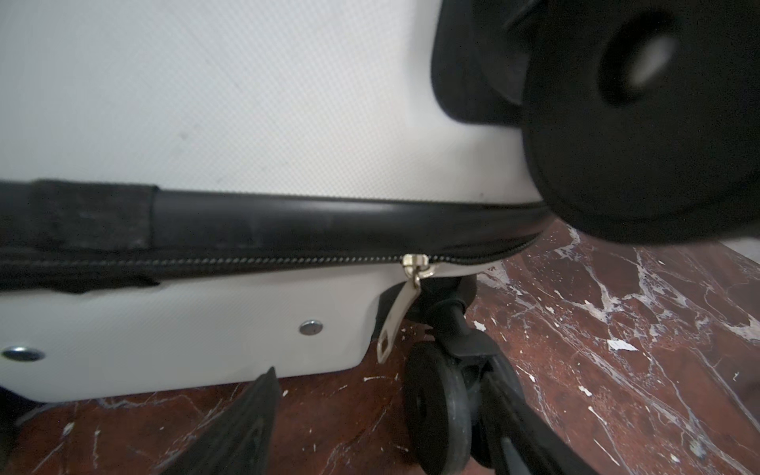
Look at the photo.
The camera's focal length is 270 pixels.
Q: Does reaching the black caster wheel seen at 436,408 with the camera take a longer move than reaching the zipper slider seen at 418,268?
A) yes
B) no
A: A)
Q: After mirroring the image top-to-bottom, which would appear higher, the zipper slider seen at 418,268 or the black caster wheel seen at 436,408?
A) the black caster wheel
B) the zipper slider
A: A)
